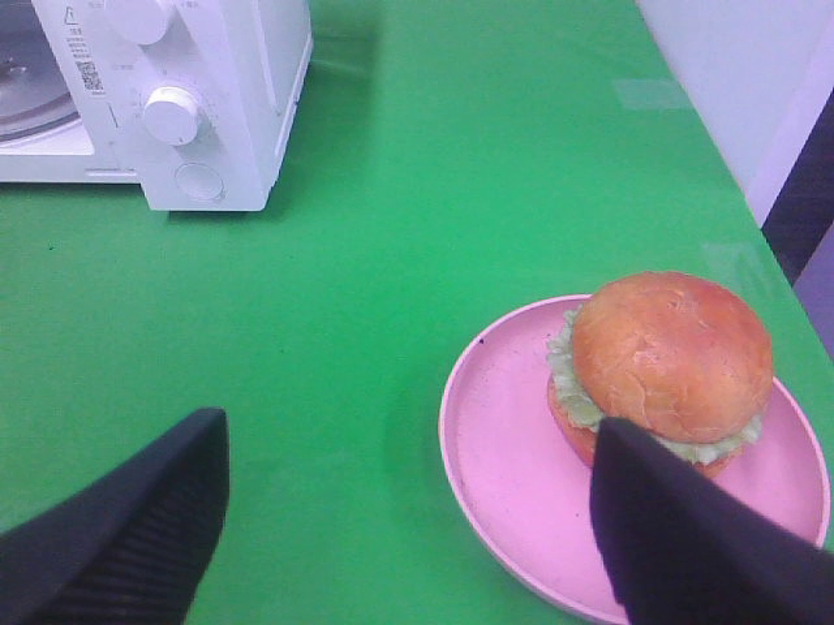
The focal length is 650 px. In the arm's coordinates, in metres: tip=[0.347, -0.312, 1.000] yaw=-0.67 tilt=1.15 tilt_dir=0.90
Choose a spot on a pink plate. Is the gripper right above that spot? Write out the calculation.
Pink plate: pixel (502, 456)
Going straight down, the gripper lands: below the image
Offset right in the image ≈ 0.055 m
Offset up in the image ≈ 0.137 m
Image right, in the arm's axes = (cos(yaw), sin(yaw)) = (cos(-0.67), sin(-0.67)) = (0.784, -0.621)
Image up, in the arm's axes = (-sin(yaw), cos(yaw)) = (0.621, 0.784)
Move = offset right × image right + offset up × image up = 0.055 × (0.784, -0.621) + 0.137 × (0.621, 0.784) = (0.128, 0.073) m
New position = tip + move = (0.347, -0.312) + (0.128, 0.073) = (0.475, -0.239) m
Length of the move = √(0.128² + 0.073²) = 0.147 m
Lined up (within 0.02 m)? 0.147 ≥ 0.02, so no
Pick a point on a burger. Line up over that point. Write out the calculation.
Burger: pixel (667, 356)
Going straight down, the gripper lands: below the image
Offset right in the image ≈ 0.125 m
Offset up in the image ≈ 0.136 m
Image right, in the arm's axes = (cos(yaw), sin(yaw)) = (cos(-0.67), sin(-0.67)) = (0.784, -0.621)
Image up, in the arm's axes = (-sin(yaw), cos(yaw)) = (0.621, 0.784)
Move = offset right × image right + offset up × image up = 0.125 × (0.784, -0.621) + 0.136 × (0.621, 0.784) = (0.182, 0.029) m
New position = tip + move = (0.347, -0.312) + (0.182, 0.029) = (0.529, -0.283) m
Length of the move = √(0.182² + 0.029²) = 0.184 m
Lined up already (within 0.02 m)? 0.184 ≥ 0.02, so no
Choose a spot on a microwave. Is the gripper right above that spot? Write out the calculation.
Microwave: pixel (210, 91)
Going straight down, the gripper lands: below the image
Offset right in the image ≈ -0.132 m
Offset up in the image ≈ 0.344 m
Image right, in the arm's axes = (cos(yaw), sin(yaw)) = (cos(-0.67), sin(-0.67)) = (0.784, -0.621)
Image up, in the arm's axes = (-sin(yaw), cos(yaw)) = (0.621, 0.784)
Move = offset right × image right + offset up × image up = -0.132 × (0.784, -0.621) + 0.344 × (0.621, 0.784) = (0.110, 0.352) m
New position = tip + move = (0.347, -0.312) + (0.110, 0.352) = (0.457, 0.040) m
Length of the move = √(0.110² + 0.352²) = 0.369 m
Lined up (within 0.02 m)? 0.369 ≥ 0.02, so no
